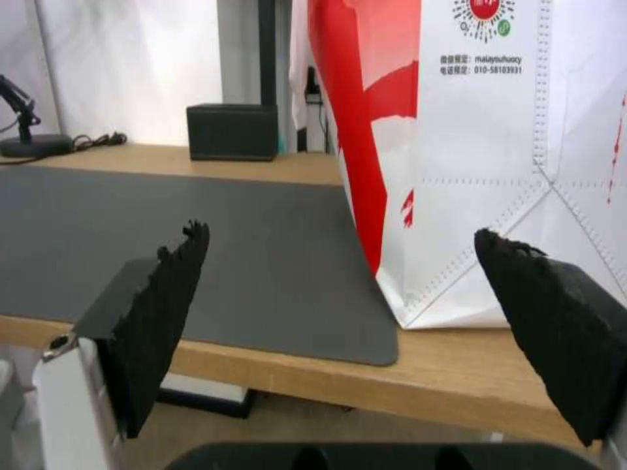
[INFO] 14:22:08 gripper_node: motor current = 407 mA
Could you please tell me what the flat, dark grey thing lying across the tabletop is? A desk mat
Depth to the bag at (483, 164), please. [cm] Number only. 23.3
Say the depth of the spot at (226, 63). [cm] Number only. 90.0
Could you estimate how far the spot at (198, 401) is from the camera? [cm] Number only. 126.8
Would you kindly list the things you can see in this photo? A wooden desk, a dark grey mat, a red and white paper bag, a black box-shaped object, a black cable, a black stand and two dark gripper fingers are in view.
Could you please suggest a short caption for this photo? Robot gripper facing a desk
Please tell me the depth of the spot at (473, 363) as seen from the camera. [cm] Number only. 22.3
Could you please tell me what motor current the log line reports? The log line reports a motor current of 407 mA.
